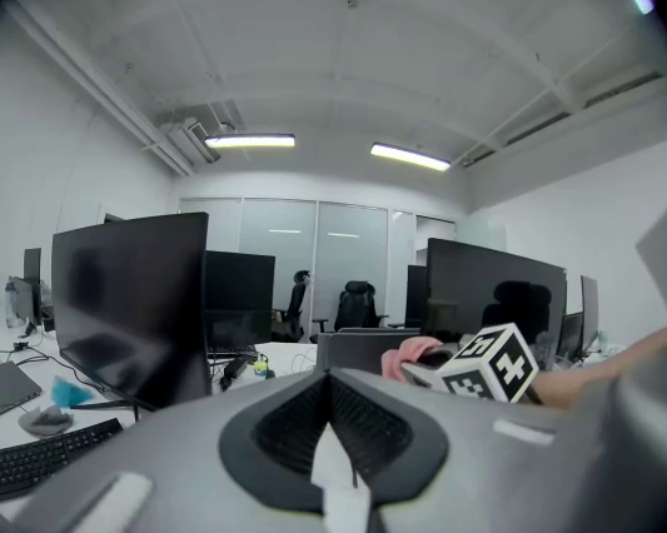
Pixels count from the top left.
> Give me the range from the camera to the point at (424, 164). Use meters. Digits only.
2.39
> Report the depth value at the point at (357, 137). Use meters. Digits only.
3.00
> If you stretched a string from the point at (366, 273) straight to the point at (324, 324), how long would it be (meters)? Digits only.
1.01
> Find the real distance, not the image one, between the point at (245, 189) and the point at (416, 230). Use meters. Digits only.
2.88
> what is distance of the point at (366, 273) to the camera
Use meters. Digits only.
2.89
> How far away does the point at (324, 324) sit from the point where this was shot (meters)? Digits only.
2.75
